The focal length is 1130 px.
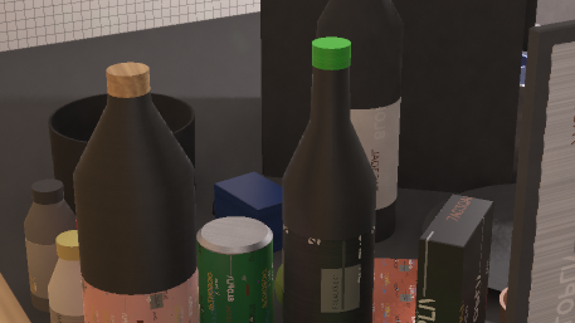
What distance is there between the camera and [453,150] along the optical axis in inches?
51.67

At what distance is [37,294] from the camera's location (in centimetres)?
107.8

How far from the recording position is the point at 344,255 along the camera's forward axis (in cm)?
90.2

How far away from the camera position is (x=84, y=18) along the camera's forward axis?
1891mm

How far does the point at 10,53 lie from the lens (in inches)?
72.15

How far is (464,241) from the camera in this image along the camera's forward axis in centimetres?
85.2

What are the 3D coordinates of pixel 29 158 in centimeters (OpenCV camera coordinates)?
(-33.0, -0.3, 142.6)

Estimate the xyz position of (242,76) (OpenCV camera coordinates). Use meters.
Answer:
(-0.069, -0.131, 1.722)

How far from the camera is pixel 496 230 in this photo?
1.235 meters

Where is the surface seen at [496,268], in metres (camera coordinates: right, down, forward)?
(0.211, 0.108, 1.157)

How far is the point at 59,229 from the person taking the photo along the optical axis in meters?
1.050

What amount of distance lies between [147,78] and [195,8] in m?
1.224

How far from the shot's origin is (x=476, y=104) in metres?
1.286
